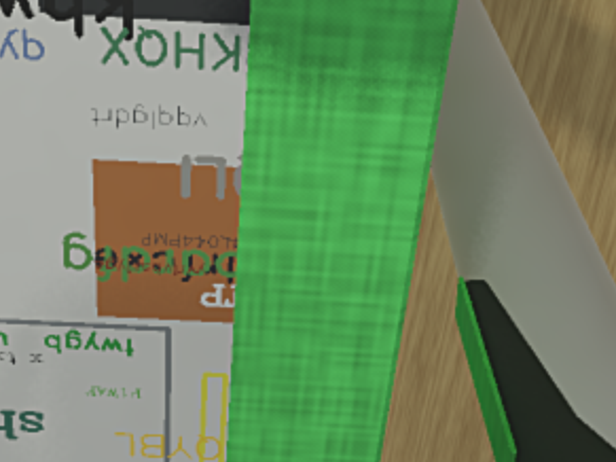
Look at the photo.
Depth of the point at <278, 399> from the viewer?
(a) 7.0 centimetres
(b) 28.9 centimetres
(c) 14.2 centimetres
Answer: b
Depth of the point at <58, 221> from the viewer?
(a) 39.9 centimetres
(b) 25.2 centimetres
Answer: b
Depth of the point at <589, 115> from the viewer?
(a) 30.4 centimetres
(b) 117.4 centimetres
(c) 59.8 centimetres
Answer: b
